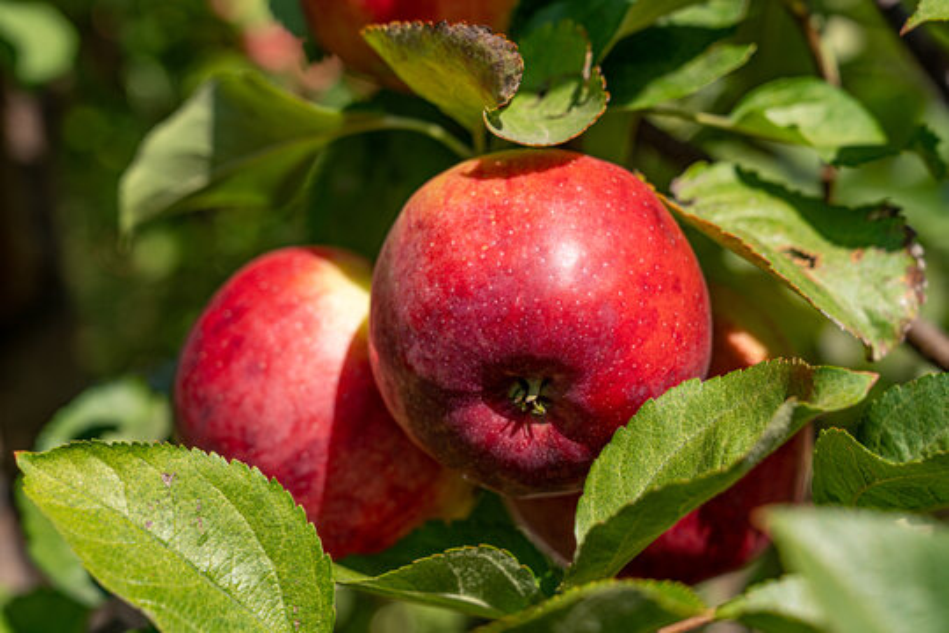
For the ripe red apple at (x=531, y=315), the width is 7.6 cm.
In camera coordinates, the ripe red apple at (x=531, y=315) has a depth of 32.2 cm.
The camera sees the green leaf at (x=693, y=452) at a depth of 30.9 cm.
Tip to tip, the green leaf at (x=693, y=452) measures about 7.1 cm.
